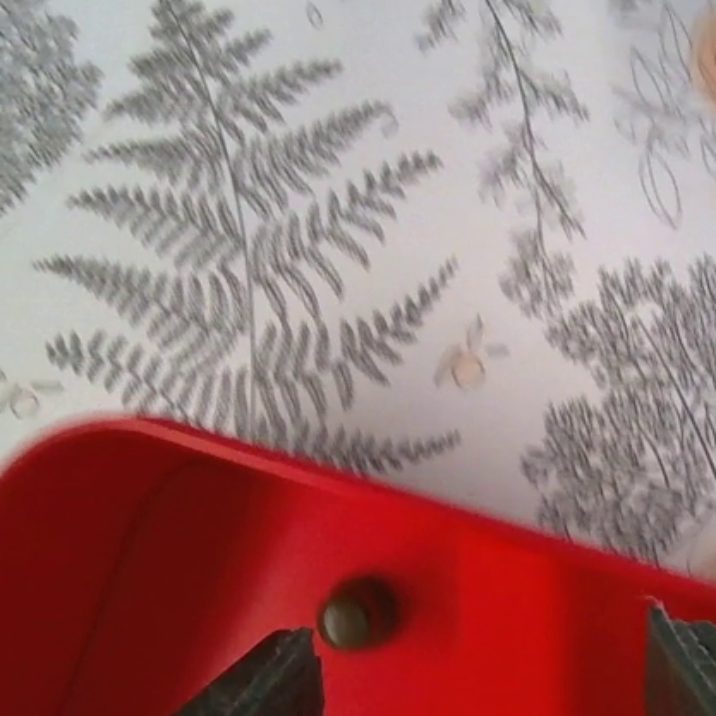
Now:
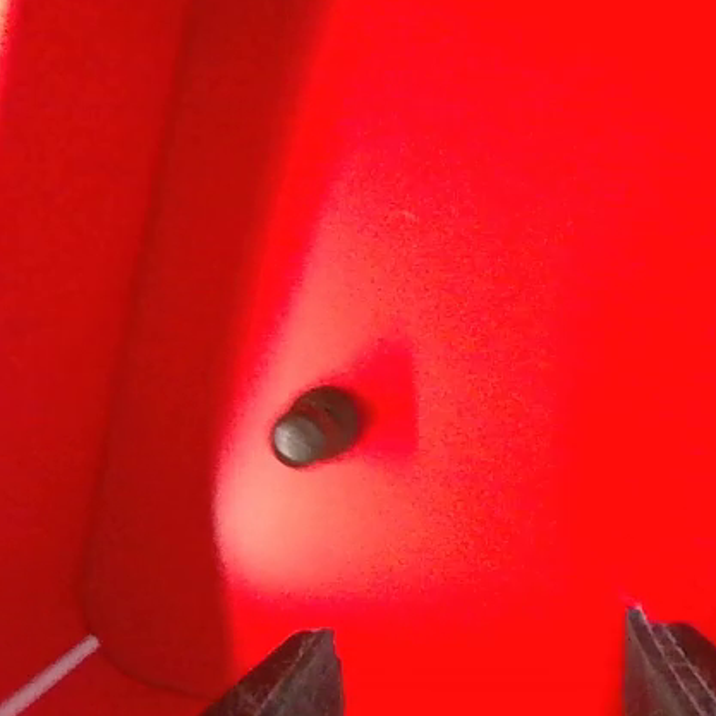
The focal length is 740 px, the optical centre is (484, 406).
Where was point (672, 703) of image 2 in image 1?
on the gripper
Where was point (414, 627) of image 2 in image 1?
out of view
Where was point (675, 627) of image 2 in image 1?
on the gripper
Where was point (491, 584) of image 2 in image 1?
out of view
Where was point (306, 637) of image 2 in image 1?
on the gripper
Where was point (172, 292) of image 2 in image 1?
out of view
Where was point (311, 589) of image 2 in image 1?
out of view
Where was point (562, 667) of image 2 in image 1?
out of view
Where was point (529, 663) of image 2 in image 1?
out of view
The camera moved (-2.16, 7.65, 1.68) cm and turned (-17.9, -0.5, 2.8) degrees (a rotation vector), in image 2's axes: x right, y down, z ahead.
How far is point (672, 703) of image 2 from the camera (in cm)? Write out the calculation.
In image 1: it moves with the camera, so can't triangulate
Depth ~ 8.0 cm
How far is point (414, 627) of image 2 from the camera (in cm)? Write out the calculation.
In image 1: out of view, so can't triangulate
Depth ~ 16.5 cm
